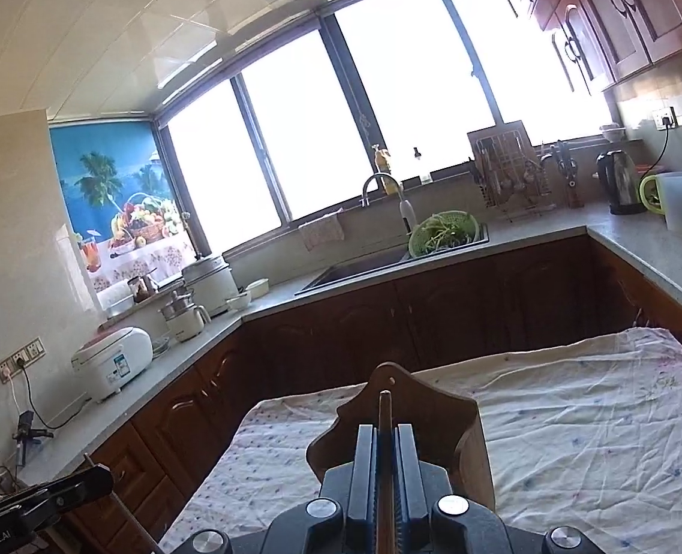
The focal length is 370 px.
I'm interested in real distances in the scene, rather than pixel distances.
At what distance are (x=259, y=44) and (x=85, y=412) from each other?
2143mm

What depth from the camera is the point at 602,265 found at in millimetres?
922

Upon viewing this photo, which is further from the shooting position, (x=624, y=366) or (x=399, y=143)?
(x=399, y=143)

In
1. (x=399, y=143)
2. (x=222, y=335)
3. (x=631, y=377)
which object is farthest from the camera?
(x=399, y=143)

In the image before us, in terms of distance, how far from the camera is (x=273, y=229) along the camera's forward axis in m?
2.254

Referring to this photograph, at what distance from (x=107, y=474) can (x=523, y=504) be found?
1.201 ft

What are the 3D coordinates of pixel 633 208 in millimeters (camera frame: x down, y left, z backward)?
(-282, -968, -952)

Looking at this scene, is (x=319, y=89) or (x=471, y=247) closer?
(x=471, y=247)

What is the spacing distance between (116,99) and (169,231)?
98.0cm

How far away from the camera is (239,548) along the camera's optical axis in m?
0.061

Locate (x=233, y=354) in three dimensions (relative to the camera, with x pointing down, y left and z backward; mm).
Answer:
(314, 458, -1493)

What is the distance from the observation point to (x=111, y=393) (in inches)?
45.83

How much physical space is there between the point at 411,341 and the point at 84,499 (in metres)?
1.290

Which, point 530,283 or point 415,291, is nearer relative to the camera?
point 530,283

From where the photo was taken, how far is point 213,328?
1.574 metres

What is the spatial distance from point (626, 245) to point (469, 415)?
0.764 m

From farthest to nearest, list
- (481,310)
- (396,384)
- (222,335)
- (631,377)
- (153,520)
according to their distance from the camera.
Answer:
(222,335) → (481,310) → (153,520) → (631,377) → (396,384)

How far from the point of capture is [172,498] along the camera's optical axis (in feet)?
3.223

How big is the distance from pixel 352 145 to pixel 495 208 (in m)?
0.878

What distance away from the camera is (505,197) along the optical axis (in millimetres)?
1429

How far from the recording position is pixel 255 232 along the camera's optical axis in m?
2.327

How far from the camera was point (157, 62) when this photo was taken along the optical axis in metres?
1.670

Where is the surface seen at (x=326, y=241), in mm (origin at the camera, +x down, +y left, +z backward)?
(-184, 76, -1937)
